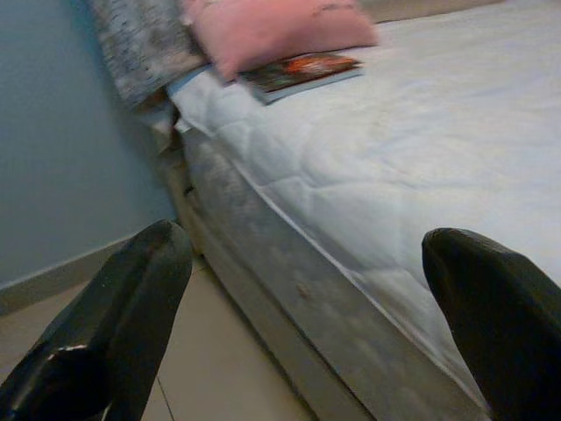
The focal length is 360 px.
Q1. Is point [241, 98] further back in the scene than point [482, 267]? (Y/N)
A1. Y

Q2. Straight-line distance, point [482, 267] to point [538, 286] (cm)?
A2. about 1.1 centimetres

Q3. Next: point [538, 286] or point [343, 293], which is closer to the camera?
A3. point [538, 286]

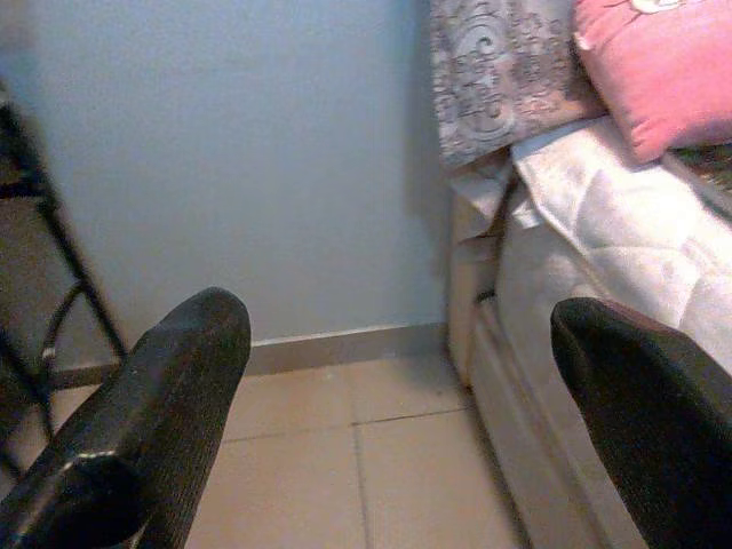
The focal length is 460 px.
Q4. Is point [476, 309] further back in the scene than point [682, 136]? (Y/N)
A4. Y

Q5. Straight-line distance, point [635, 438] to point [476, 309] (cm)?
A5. about 75.2 centimetres

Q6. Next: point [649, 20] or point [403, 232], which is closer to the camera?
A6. point [649, 20]

